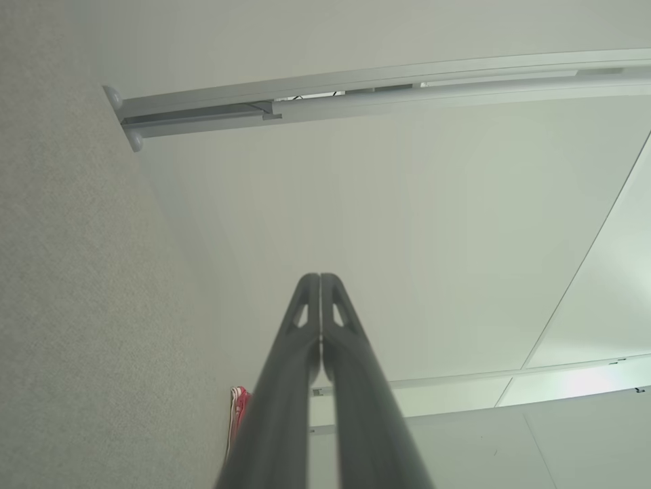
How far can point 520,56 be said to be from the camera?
0.55 meters

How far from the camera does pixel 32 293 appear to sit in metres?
0.18

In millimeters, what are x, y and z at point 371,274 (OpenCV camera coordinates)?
(121, 79, 857)

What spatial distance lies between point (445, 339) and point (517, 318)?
0.738 feet

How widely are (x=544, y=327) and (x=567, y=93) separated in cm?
76.0

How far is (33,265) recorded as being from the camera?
18.6 cm

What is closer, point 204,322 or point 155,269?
point 155,269

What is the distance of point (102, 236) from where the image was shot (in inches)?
10.14

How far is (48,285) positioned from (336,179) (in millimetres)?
549

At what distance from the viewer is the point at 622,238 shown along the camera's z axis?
32.48 inches

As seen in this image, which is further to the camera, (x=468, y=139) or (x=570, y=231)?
(x=570, y=231)

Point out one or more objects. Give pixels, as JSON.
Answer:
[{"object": "garment", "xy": [238, 404]}]

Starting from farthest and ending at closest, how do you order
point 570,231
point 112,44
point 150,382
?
point 570,231
point 112,44
point 150,382

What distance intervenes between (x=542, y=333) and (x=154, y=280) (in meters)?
1.18

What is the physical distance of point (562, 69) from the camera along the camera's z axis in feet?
1.85

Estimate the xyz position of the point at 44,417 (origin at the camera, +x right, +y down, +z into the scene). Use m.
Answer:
(-0.158, 0.097, 0.176)

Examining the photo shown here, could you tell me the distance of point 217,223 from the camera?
726 millimetres

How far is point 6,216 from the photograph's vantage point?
173 mm
